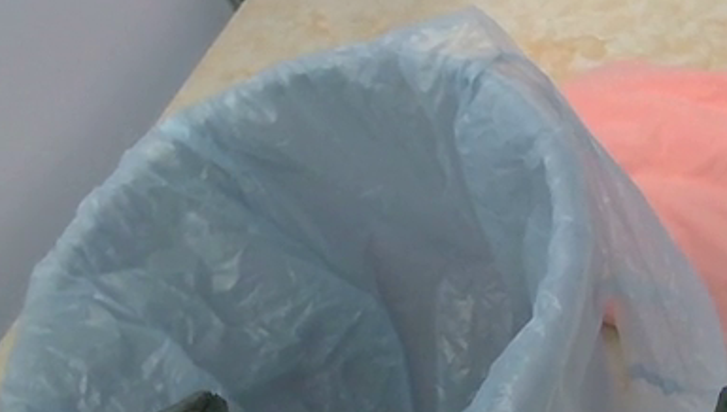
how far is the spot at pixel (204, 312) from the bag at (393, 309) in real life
They're about 123 mm apart.
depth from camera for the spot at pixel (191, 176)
Roughly 412 mm.
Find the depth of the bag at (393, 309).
I'd estimate 482 mm.
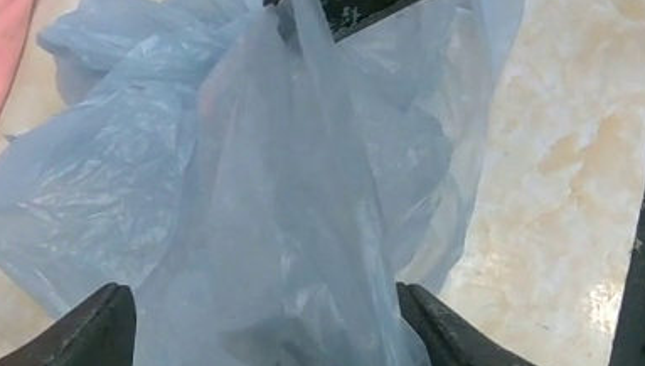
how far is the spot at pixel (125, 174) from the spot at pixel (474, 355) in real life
They're about 214 mm apart.
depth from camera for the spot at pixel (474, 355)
Roughly 112 mm.
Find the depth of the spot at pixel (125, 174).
I'd estimate 296 mm.
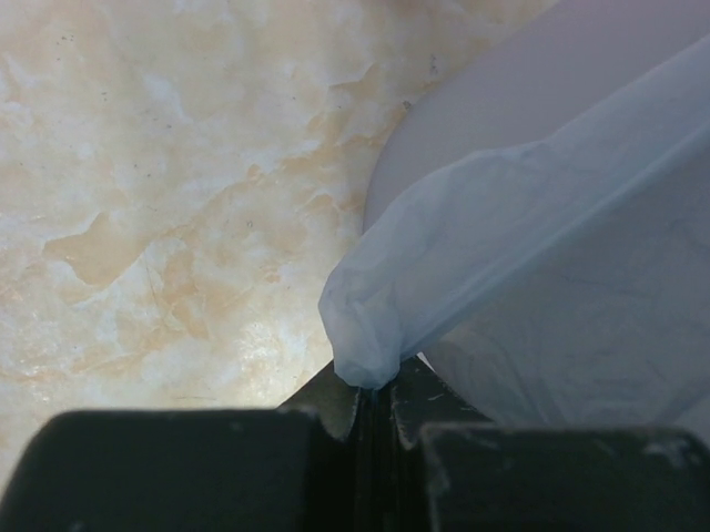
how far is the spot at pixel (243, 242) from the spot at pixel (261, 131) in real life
They're about 54 mm apart.
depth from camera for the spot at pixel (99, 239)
Roughly 222 mm.
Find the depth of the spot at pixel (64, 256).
I'd estimate 219 mm.
